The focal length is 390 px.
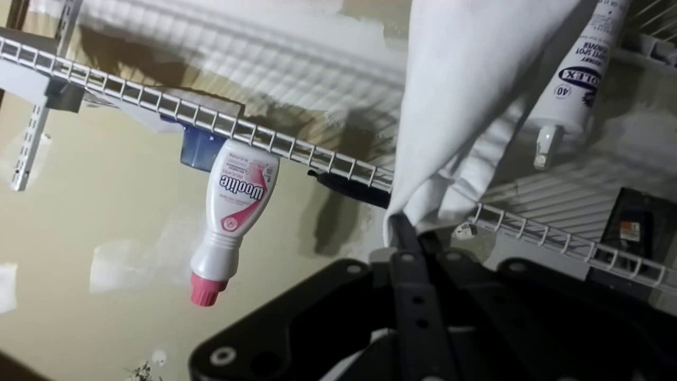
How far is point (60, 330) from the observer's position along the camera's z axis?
89.1 cm

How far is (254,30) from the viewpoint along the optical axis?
0.81m

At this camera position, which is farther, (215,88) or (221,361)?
(215,88)

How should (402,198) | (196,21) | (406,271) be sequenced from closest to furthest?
(406,271), (402,198), (196,21)

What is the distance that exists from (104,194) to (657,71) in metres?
1.13

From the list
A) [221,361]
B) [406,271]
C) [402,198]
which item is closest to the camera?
[221,361]

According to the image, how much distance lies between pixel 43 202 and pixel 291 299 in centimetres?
101.9

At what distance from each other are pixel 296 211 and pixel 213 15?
44.7 cm

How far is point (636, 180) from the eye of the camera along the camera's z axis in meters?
0.72

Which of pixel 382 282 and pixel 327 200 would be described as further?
pixel 327 200

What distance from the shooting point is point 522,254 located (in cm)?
76.2

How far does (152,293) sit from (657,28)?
1.10 meters

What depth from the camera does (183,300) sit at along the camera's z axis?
85.2 cm

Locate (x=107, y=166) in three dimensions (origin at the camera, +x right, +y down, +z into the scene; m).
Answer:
(-0.517, -0.057, 0.859)

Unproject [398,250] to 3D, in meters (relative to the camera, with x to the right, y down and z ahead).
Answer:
(0.020, 0.020, 0.135)

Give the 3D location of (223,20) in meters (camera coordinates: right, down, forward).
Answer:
(-0.245, -0.360, 0.812)

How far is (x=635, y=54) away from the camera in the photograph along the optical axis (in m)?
0.64

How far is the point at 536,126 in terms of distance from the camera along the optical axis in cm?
59.4

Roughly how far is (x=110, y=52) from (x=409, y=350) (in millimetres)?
982

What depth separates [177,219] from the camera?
0.84 m

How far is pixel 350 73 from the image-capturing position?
2.574 ft

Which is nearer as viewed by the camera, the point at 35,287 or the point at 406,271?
the point at 406,271

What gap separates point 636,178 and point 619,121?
109 mm
